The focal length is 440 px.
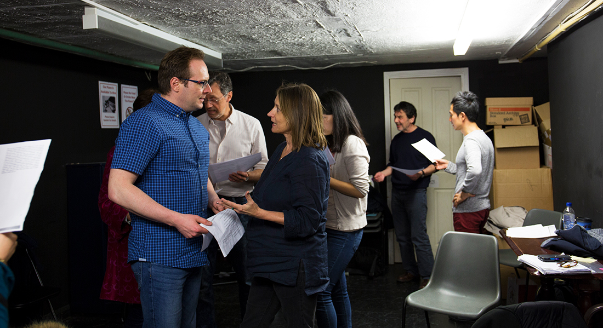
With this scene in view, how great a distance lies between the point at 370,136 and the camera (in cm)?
551

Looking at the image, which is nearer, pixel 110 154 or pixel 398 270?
pixel 110 154

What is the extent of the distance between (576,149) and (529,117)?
1.54 m

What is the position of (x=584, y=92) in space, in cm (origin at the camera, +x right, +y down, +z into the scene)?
(204, -51, 314)

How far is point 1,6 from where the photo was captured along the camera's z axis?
2.62 metres

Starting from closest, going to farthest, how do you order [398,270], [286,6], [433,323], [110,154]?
1. [110,154]
2. [286,6]
3. [433,323]
4. [398,270]

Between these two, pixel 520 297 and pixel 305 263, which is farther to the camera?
pixel 520 297

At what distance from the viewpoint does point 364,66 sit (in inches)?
216

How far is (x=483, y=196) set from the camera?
347cm

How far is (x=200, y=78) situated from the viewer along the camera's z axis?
6.27 feet

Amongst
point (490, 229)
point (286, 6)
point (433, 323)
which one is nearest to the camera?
point (286, 6)

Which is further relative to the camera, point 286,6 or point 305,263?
point 286,6

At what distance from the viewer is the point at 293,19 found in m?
3.21

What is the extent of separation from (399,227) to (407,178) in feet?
1.87

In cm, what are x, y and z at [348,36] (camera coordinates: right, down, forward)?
(41, -112, 382)

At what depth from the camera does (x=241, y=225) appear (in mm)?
2016

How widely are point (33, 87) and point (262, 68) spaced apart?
8.47 ft

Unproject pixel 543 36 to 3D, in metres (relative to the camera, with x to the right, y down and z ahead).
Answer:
(2.16, -1.14, 3.90)

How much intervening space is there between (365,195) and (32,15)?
2404mm

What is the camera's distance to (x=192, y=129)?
6.36 feet

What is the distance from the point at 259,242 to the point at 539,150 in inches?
165

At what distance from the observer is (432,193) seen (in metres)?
5.35

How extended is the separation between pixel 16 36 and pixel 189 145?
2.32m
